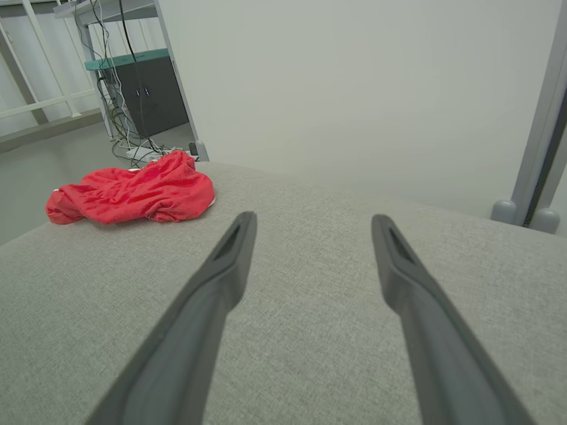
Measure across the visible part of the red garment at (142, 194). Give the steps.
Physical span ≈ 22.8 cm
Opposite edges: (49, 217), (209, 178)
Apparent span = sqrt((209 - 49)^2 + (217 - 178)^2) = 165 px
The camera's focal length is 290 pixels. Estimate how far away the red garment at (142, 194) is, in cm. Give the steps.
Depth = focal length * physical span / apparent span = 290 * 22.8 / 165 = 40.1 cm
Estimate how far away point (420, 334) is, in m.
0.067
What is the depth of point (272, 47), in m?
0.691
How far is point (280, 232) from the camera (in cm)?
32.0
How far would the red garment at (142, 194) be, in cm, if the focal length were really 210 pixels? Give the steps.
Depth = focal length * physical span / apparent span = 210 * 22.8 / 165 = 29.0 cm
